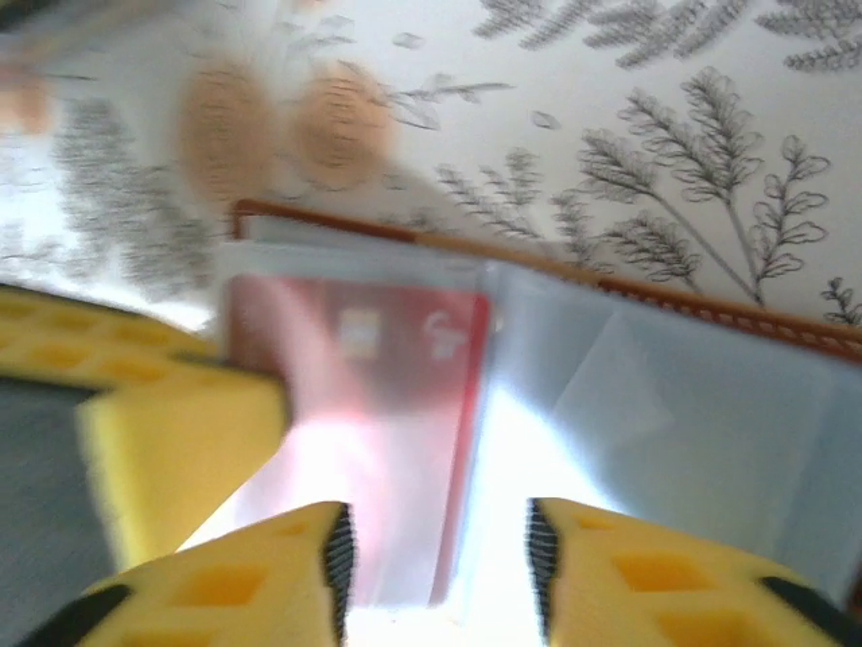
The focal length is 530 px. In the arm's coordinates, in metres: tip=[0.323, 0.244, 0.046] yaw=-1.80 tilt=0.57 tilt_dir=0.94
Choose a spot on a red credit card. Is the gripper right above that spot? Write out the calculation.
Red credit card: at (384, 391)
Going straight down, the gripper lands at: (502, 459)
Error right in the picture ≈ -0.023 m
Error up in the picture ≈ 0.015 m
Picture right, in the arm's axes = (cos(yaw), sin(yaw)) = (cos(-1.80), sin(-1.80)) = (-0.227, -0.974)
Picture up, in the arm's axes = (-sin(yaw), cos(yaw)) = (0.974, -0.227)
Move = error right × picture right + error up × picture up = -0.023 × (-0.227, -0.974) + 0.015 × (0.974, -0.227) = (0.020, 0.019) m
New position = tip + move = (0.323, 0.244) + (0.020, 0.019) = (0.343, 0.263) m
Distance to move = √(0.020² + 0.019²) = 0.028 m
Lined up (within 0.02 m)? 0.028 ≥ 0.02, so no
